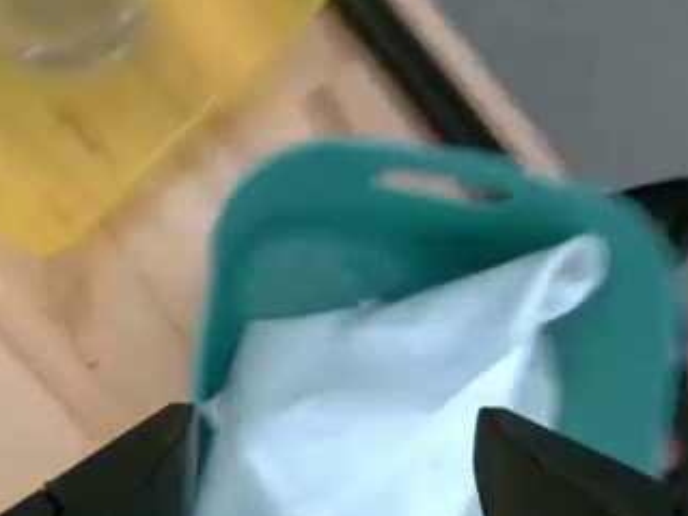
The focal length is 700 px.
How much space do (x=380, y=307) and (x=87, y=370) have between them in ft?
0.517

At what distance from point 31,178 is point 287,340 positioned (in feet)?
0.542

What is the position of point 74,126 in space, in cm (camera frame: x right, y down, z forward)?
(-13.9, -6.7, 35.5)

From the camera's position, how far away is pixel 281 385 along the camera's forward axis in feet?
0.936

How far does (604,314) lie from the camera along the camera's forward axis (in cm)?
31.0

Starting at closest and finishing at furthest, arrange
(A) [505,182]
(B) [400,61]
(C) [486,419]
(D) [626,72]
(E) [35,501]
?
(E) [35,501] → (C) [486,419] → (A) [505,182] → (B) [400,61] → (D) [626,72]

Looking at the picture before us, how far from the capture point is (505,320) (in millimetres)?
292

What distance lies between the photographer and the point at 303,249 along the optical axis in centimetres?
36.2

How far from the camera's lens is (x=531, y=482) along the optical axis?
0.088 metres

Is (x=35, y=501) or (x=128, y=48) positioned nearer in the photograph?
(x=35, y=501)

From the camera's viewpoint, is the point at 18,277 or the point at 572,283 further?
the point at 18,277

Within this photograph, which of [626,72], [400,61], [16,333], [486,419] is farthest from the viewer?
[626,72]

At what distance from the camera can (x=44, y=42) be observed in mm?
330

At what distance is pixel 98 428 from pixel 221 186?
142 mm

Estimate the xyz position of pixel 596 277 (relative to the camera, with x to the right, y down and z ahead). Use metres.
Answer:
(0.100, 0.009, 0.292)

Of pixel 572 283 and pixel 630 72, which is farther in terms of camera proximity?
pixel 630 72

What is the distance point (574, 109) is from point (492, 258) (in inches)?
42.00

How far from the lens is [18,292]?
34.3 cm

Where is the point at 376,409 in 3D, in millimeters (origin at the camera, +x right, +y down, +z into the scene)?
(13, 65, 300)

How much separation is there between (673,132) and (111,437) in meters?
1.283

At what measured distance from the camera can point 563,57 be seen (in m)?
1.323

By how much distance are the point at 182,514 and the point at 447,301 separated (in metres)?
0.216

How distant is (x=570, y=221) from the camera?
0.299 metres
